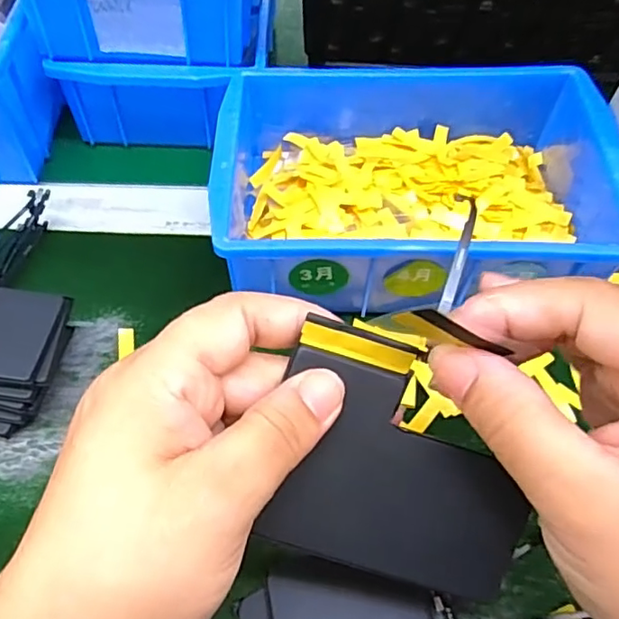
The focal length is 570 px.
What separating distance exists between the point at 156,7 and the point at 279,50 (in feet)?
0.66

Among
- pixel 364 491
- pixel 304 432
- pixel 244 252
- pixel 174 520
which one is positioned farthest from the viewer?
pixel 244 252

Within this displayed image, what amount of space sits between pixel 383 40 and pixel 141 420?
0.35 m

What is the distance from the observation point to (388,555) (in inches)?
7.28

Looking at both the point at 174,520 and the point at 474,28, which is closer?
the point at 174,520

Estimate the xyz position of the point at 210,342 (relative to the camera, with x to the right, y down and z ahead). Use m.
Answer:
(-0.028, 0.009, 0.156)

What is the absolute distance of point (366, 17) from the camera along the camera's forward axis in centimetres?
38.1

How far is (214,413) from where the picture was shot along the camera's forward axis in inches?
6.25

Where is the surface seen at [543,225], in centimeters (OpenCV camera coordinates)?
(12.2, -4.4, 31.0)

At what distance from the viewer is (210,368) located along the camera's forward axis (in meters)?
0.16

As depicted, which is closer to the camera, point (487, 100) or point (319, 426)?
point (319, 426)

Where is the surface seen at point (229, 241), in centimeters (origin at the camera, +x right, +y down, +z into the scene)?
(-3.6, -3.0, 25.6)

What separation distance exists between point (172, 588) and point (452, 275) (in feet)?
0.39

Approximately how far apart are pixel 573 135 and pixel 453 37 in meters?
0.12

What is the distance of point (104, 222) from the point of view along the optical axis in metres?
0.34

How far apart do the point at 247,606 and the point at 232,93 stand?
25.3 cm

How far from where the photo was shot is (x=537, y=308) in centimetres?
15.3

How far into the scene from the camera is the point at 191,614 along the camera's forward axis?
0.432 ft

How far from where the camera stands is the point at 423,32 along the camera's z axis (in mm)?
394

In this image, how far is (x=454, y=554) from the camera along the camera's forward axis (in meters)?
0.19

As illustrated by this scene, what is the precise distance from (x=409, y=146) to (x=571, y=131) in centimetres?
8.6

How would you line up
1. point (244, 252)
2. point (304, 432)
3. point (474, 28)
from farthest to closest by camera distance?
point (474, 28), point (244, 252), point (304, 432)

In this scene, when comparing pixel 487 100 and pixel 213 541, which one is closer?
pixel 213 541
